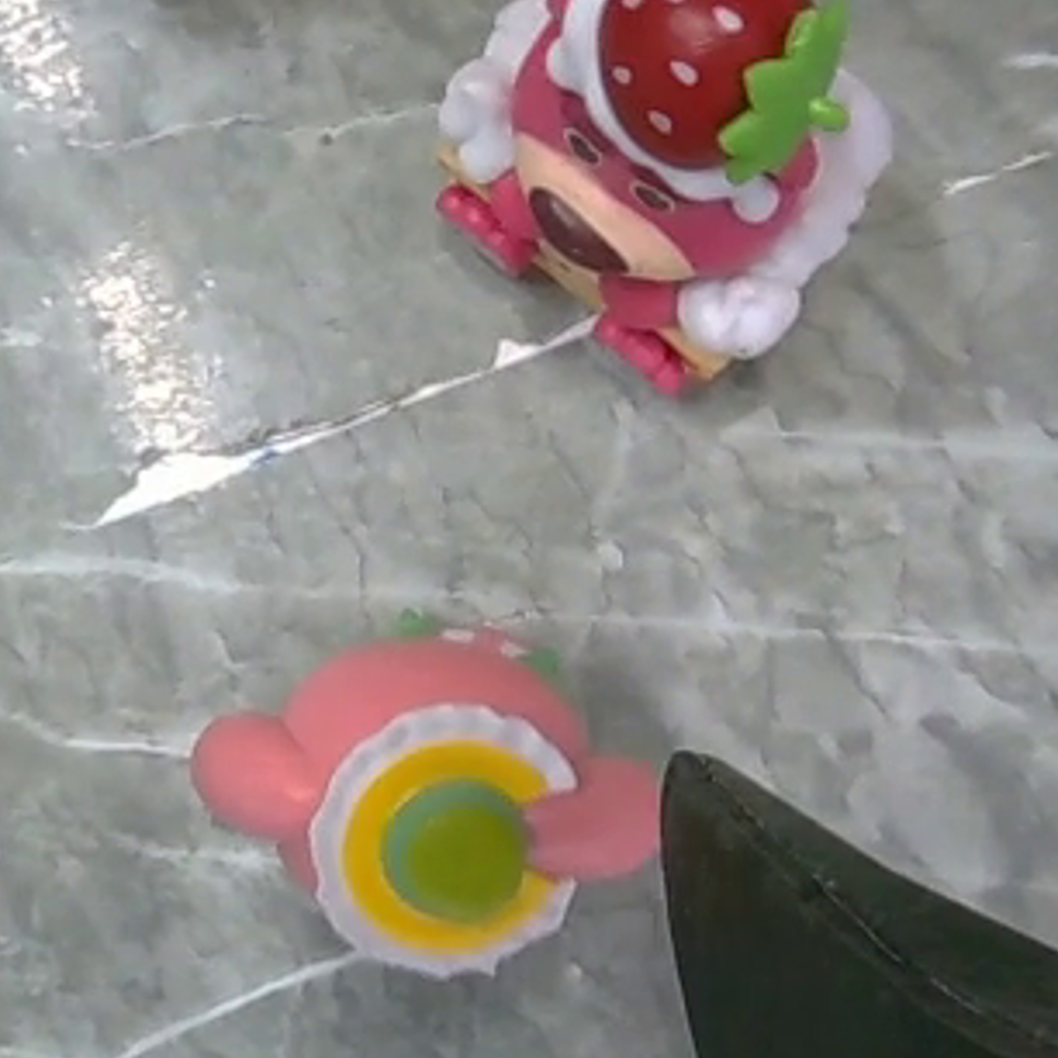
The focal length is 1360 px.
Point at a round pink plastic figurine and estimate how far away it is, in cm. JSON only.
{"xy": [427, 786], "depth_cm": 15.4}
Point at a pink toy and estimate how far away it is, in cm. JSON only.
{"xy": [665, 140], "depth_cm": 13.5}
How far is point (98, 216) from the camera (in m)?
0.21
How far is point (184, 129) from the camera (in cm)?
20.7
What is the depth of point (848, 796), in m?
0.20
